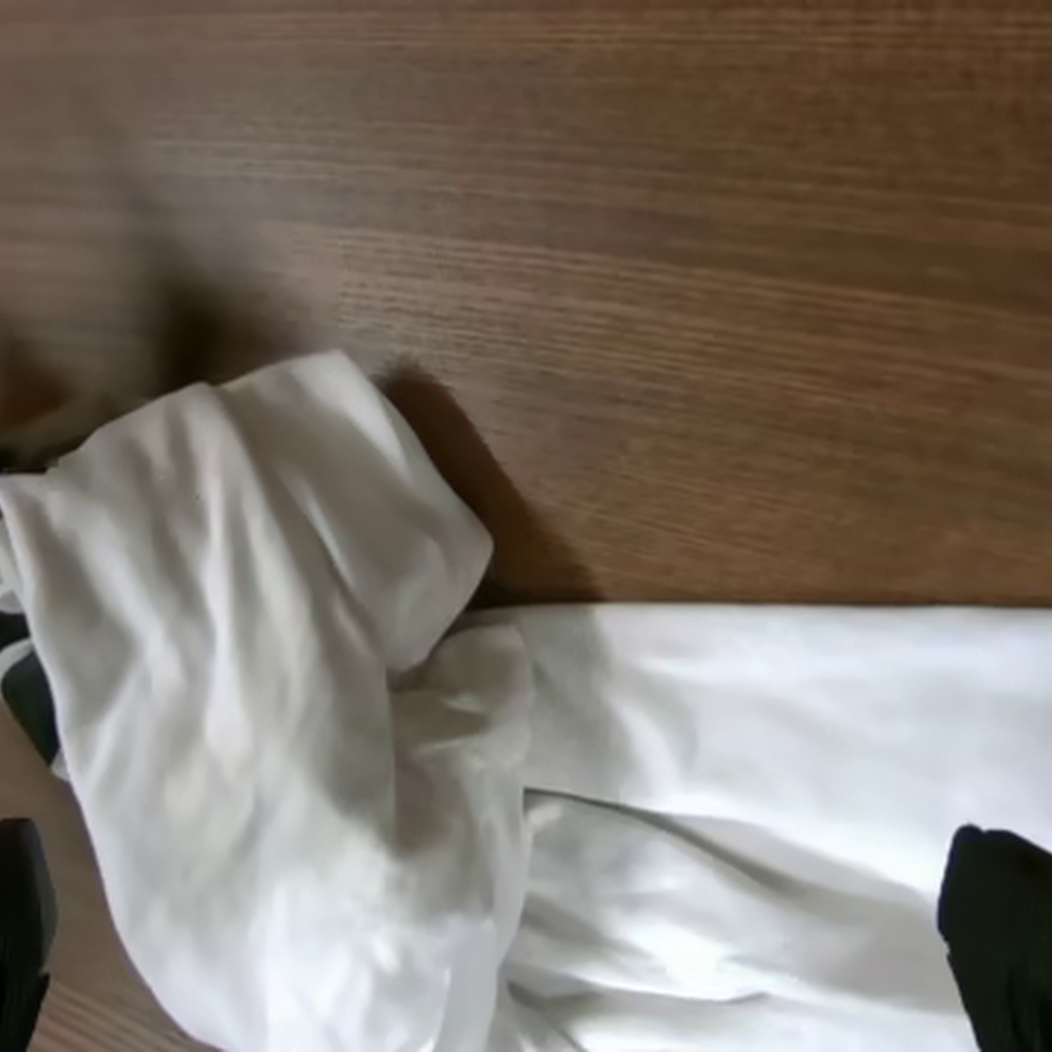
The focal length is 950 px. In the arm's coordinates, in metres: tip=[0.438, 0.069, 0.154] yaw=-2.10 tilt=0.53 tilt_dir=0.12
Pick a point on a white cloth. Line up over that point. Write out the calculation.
White cloth: at (293, 673)
Where the gripper would land: (729, 650)
Gap right in the picture ≈ -0.092 m
Gap up in the picture ≈ -0.002 m
Picture right, in the arm's axes = (cos(yaw), sin(yaw)) = (cos(-2.10), sin(-2.10)) = (-0.505, -0.863)
Picture up, in the arm's axes = (-sin(yaw), cos(yaw)) = (0.863, -0.505)
Move = gap right · picture right + gap up · picture up = -0.092 · (-0.505, -0.863) + (-0.002) · (0.863, -0.505) = (0.045, 0.080) m
Goal = tip + move = (0.438, 0.069) + (0.045, 0.080) = (0.483, 0.149) m
Length of the move = √(0.045² + 0.080²) = 0.092 m
Lined up already (within 0.02 m)? 0.092 ≥ 0.02, so no
